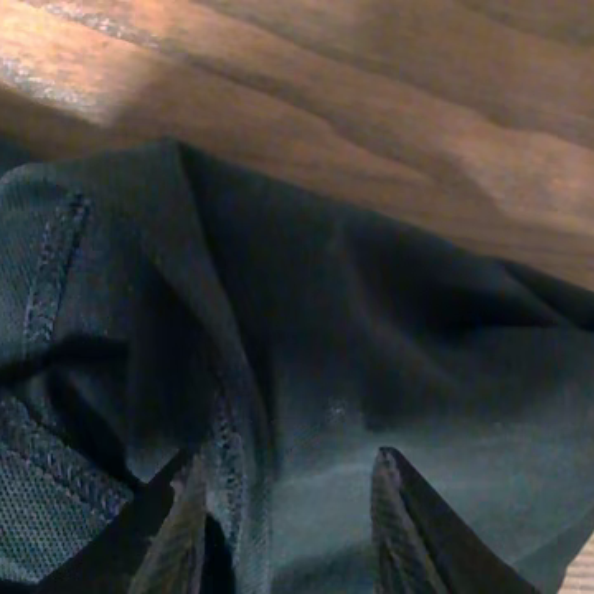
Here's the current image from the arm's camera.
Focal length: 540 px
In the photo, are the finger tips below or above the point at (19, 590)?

The finger tips appear above the point at (19, 590) in the photo.

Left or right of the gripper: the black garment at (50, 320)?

Left, judging by the image.

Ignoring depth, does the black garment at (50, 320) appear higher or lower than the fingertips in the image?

The black garment at (50, 320) is higher in the image.

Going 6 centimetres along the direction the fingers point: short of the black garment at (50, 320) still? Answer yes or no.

No

